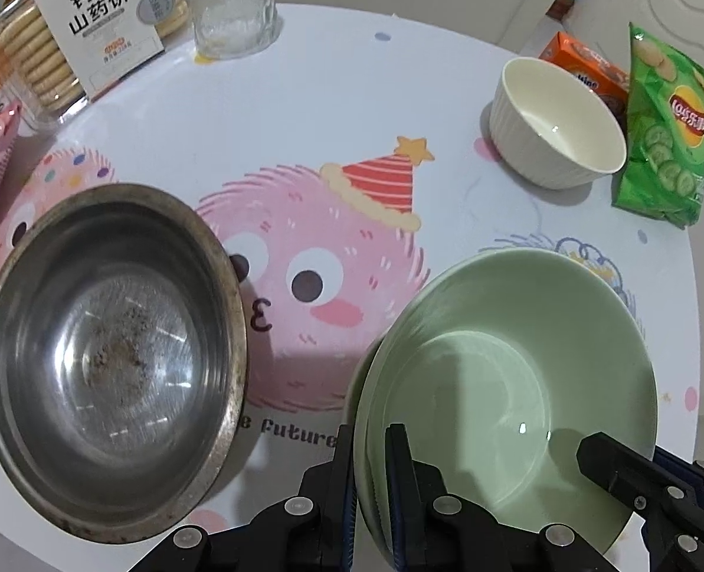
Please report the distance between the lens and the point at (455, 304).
roughly 12.8 cm
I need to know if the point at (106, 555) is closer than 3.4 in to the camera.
no
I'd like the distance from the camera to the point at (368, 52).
roughly 28.3 cm
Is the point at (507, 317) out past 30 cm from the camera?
no
